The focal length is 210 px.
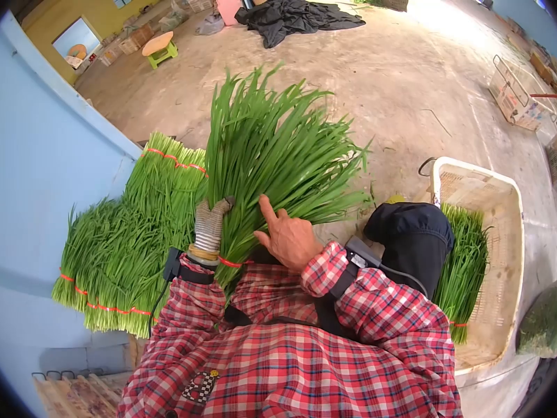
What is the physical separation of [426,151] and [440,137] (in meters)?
0.166

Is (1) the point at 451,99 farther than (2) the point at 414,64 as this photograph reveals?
No

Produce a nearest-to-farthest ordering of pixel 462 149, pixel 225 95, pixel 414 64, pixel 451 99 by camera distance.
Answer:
pixel 225 95
pixel 462 149
pixel 451 99
pixel 414 64

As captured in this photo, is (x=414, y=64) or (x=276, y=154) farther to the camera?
(x=414, y=64)

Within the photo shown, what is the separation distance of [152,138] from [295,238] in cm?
83.7

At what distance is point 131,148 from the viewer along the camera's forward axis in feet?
2.925

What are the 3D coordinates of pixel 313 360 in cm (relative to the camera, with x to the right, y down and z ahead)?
(3.9, 17.1, 19.5)

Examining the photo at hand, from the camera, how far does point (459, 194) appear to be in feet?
2.045

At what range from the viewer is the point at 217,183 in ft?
1.228

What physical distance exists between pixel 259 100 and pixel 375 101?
3.383 ft

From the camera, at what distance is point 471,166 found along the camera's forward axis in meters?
0.491

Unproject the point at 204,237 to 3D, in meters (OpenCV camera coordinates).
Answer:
(-0.132, 0.052, 0.366)

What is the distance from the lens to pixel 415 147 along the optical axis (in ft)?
2.992

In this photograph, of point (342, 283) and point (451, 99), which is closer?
point (342, 283)

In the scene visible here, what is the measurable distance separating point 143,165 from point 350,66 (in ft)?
4.627

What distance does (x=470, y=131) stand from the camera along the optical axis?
0.836 m

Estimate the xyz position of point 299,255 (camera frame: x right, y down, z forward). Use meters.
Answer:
(0.033, 0.074, 0.336)

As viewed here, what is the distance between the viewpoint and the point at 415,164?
87.6 cm

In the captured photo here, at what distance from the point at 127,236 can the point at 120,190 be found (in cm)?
34.5

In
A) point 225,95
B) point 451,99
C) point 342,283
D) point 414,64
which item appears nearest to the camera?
point 342,283

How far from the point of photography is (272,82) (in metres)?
1.168

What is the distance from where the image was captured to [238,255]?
43.5 cm

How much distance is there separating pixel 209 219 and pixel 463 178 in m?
0.817
